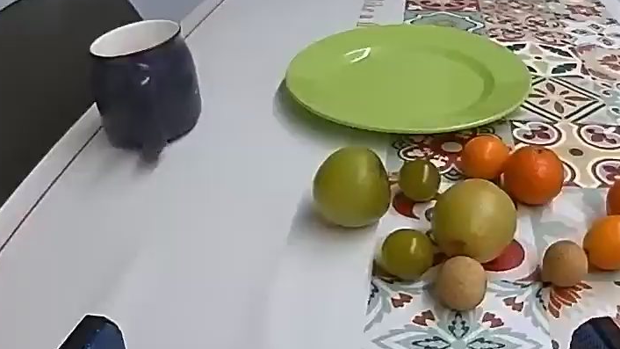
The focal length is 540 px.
Operator: Sweeping a sheet leftward across the whole view, which ends up covered first: the dark blue mug or the green apple? Format: JSON
Robot: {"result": "the green apple"}
Operator: If the image were flipped horizontally, which would be further left, the dark blue mug or the yellow-green pear? Format: JSON
Robot: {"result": "the yellow-green pear"}
Operator: To stack the yellow-green pear on top of the green apple, which way across the picture must the yellow-green pear be moved, right or left? Format: JSON
Robot: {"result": "left"}
Operator: If you spun the picture half a turn, which of the dark blue mug or the green apple would sit lower in the frame? Format: JSON
Robot: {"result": "the dark blue mug"}
